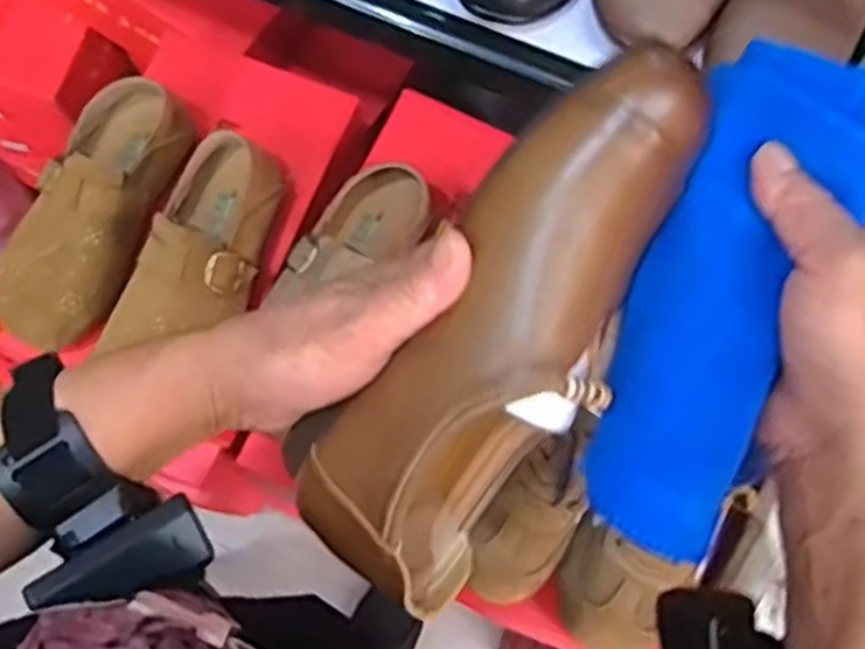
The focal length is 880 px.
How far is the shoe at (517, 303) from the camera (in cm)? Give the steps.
Opposite edges: (695, 68), (328, 549)
Real size across the view ≈ 23.4 cm
Size in pixels = √((695 − 328)² + (549 − 68)²) = 605 px
Distance = focal length × real size ÷ size in pixels = 880 × 23.4 ÷ 605 = 34.0 cm
